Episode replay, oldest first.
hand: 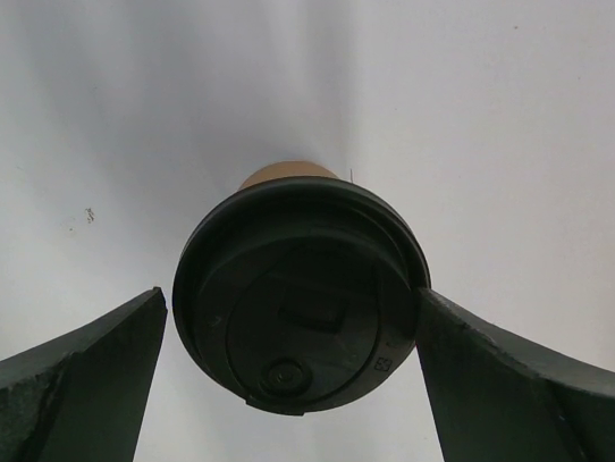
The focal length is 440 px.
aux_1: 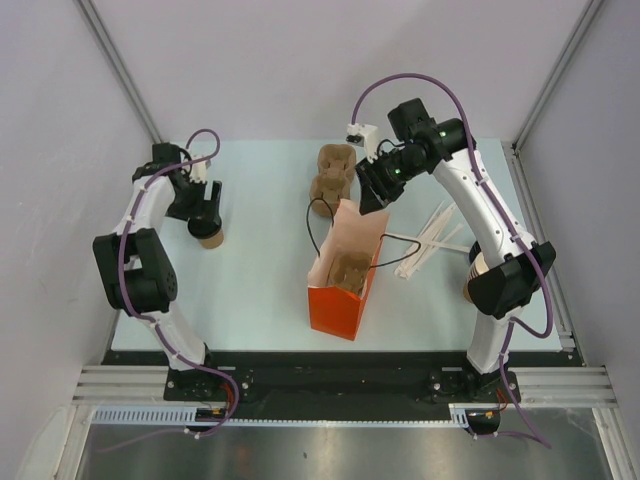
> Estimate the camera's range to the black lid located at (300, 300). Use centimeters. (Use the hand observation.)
13
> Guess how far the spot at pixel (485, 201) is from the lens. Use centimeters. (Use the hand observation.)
25
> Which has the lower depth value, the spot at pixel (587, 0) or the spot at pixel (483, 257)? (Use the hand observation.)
spot at pixel (587, 0)
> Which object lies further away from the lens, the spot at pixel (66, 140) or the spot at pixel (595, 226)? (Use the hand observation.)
spot at pixel (595, 226)
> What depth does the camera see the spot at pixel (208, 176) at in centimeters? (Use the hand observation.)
23
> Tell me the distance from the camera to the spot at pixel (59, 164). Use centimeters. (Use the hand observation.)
22
